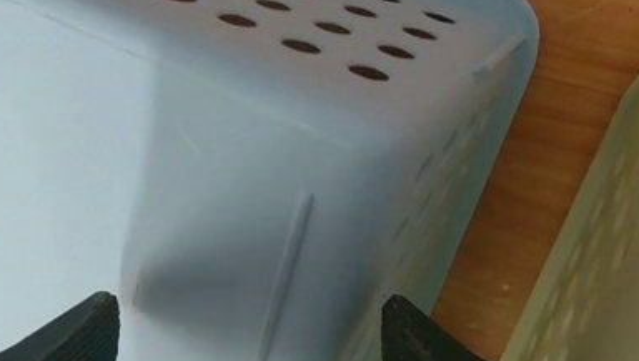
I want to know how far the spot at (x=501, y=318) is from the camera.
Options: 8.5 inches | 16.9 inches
8.5 inches
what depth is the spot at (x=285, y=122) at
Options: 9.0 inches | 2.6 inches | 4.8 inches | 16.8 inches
4.8 inches
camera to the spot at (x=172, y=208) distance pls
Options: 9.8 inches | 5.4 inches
5.4 inches
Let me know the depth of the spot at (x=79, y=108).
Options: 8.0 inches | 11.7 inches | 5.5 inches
5.5 inches
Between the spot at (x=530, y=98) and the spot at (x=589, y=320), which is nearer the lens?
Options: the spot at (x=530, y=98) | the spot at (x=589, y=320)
the spot at (x=589, y=320)
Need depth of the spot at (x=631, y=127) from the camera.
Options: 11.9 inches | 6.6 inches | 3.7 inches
6.6 inches
